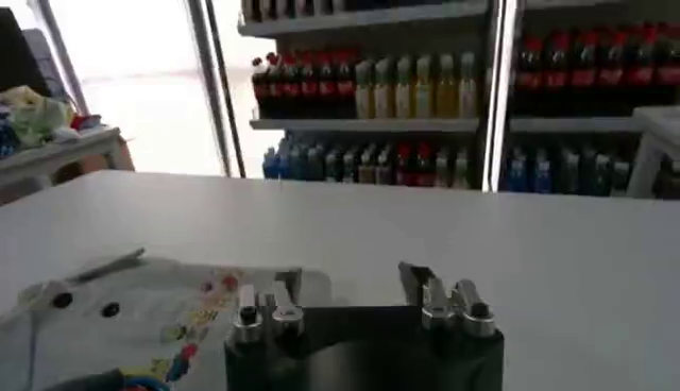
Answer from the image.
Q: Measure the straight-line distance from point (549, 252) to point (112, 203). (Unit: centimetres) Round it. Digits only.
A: 67
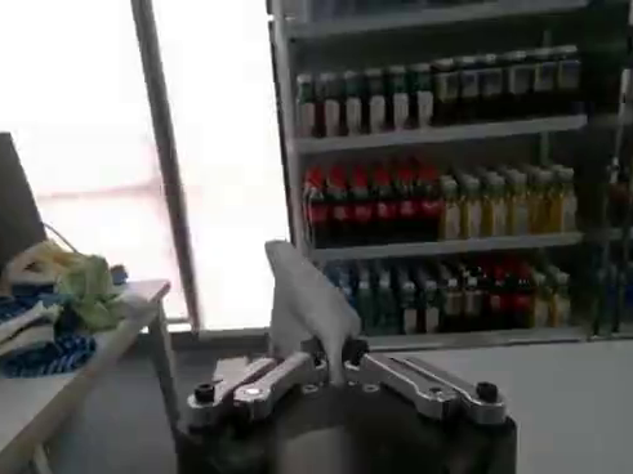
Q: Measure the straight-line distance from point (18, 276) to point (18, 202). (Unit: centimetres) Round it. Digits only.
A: 24
